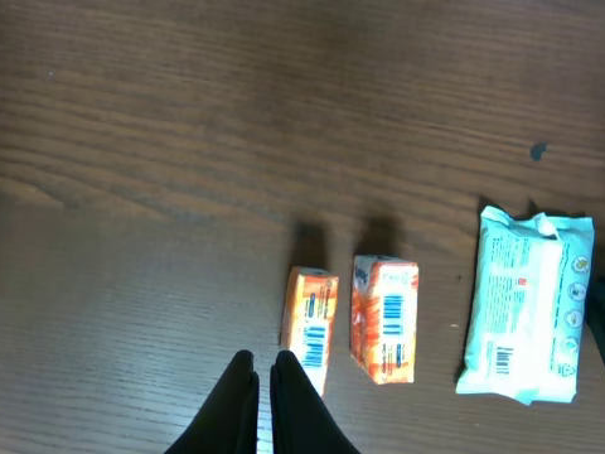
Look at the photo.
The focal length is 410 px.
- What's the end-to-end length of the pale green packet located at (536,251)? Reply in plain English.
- 13.3 centimeters end to end.
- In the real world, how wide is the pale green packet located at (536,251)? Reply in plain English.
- About 7.6 centimeters across.
